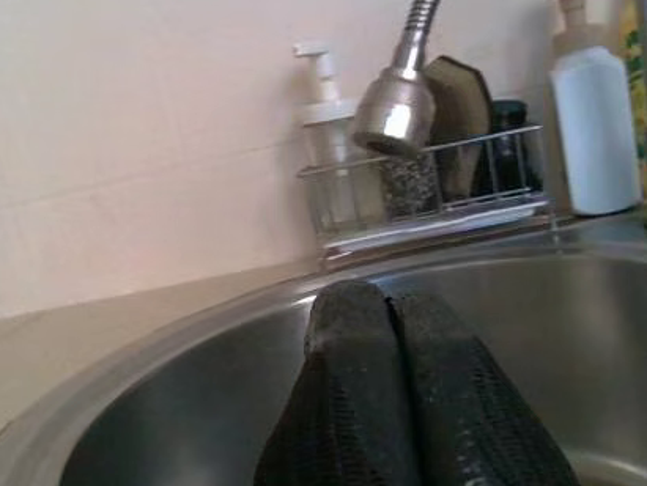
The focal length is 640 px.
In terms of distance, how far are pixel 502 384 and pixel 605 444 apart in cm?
42.6

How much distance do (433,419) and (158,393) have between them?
0.360 meters

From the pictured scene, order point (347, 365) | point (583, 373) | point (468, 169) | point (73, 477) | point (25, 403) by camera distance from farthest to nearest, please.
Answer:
1. point (468, 169)
2. point (583, 373)
3. point (25, 403)
4. point (73, 477)
5. point (347, 365)

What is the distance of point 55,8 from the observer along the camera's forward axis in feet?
1.911

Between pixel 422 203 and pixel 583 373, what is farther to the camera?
pixel 422 203

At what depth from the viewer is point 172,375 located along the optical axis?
41.1cm

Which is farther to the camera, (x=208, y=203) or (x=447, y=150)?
(x=208, y=203)

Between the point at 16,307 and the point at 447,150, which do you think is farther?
the point at 16,307

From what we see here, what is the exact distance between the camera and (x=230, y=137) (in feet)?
1.924

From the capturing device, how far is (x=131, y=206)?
0.611 m

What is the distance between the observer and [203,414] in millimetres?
421

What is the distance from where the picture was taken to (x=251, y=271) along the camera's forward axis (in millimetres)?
597

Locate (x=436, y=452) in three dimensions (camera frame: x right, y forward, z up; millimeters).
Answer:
(11, 62, -20)

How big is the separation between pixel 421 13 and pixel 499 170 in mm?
191

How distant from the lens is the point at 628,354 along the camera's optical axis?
1.341ft

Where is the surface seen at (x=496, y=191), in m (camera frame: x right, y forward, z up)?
(0.138, 0.503, 0.041)

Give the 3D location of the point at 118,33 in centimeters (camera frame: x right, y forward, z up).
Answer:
(-18.4, 58.0, 18.8)

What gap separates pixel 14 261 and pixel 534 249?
48.7 cm

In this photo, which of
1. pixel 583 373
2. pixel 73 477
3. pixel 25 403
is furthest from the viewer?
pixel 583 373

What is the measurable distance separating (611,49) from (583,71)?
3.6 cm

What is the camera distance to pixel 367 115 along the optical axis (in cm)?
32.9

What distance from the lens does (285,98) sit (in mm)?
572

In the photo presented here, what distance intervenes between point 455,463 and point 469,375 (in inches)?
0.43
